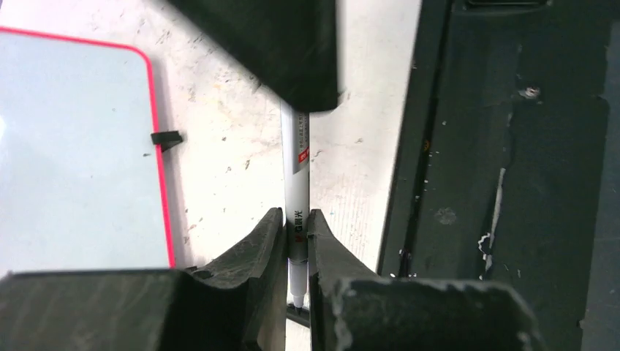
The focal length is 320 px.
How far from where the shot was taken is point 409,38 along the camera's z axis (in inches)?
12.54

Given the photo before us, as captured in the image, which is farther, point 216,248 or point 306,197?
point 216,248

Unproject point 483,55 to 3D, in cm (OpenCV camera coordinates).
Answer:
(16.4, -11.6, 29.2)

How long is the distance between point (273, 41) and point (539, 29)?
1.049ft

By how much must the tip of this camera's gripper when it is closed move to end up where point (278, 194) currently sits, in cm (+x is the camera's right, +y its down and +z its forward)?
(-2.6, -0.2, 18.6)

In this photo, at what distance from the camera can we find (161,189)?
35.0 centimetres

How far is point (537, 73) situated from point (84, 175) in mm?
441

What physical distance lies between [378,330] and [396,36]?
344 mm

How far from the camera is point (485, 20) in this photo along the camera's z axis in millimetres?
297

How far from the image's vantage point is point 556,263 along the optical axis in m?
0.253

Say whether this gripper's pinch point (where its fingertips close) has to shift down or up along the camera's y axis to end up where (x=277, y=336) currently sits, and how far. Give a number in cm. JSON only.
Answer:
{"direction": "down", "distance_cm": 2.6}

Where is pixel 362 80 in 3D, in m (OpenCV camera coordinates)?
(0.056, -0.103, 0.327)

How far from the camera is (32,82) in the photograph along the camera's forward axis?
31.8 cm

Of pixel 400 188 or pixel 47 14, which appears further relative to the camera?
pixel 47 14

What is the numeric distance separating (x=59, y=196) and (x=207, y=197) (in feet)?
0.454

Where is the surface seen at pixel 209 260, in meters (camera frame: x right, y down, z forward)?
(-0.109, 0.090, 0.350)

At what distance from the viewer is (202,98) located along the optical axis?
15.13 inches

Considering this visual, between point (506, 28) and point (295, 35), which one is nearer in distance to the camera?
point (295, 35)

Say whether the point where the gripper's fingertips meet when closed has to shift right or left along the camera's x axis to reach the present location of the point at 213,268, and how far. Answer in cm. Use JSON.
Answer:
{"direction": "left", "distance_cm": 1.9}

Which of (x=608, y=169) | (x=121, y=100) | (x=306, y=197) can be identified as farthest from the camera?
(x=121, y=100)

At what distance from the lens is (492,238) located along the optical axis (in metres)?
0.269

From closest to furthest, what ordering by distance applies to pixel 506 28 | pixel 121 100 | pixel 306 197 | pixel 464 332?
1. pixel 464 332
2. pixel 306 197
3. pixel 506 28
4. pixel 121 100

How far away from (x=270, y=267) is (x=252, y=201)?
26.7 centimetres

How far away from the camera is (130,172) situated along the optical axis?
34.0 cm

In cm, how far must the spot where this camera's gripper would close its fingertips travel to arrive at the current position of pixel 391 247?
17.3

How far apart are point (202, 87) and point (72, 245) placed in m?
0.219

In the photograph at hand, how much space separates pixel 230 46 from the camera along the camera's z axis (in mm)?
67
